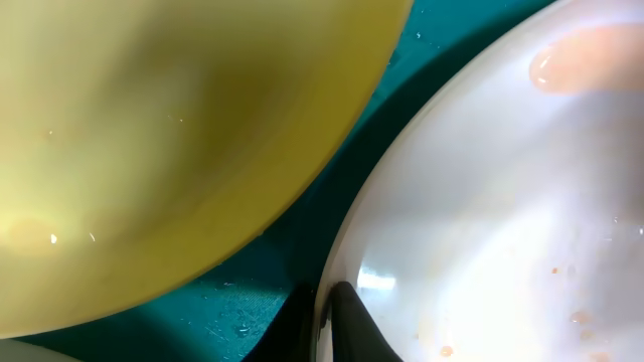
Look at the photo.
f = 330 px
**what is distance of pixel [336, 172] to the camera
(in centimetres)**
9.0 cm

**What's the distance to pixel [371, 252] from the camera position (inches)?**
3.7 in

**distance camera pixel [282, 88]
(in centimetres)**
7.9 cm

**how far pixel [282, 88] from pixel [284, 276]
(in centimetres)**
5.5 cm

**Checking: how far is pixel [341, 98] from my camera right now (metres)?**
0.080 m

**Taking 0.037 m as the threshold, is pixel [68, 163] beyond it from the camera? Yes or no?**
yes

